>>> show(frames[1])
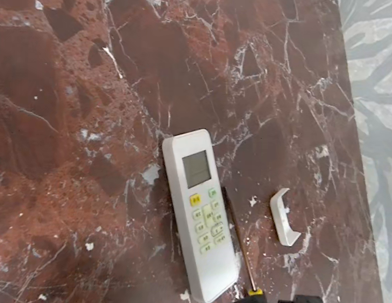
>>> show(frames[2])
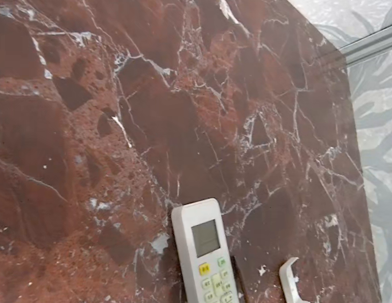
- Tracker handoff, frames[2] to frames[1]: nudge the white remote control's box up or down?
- up
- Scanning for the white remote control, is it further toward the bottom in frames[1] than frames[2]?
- no
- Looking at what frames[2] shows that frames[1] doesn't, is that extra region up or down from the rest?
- up
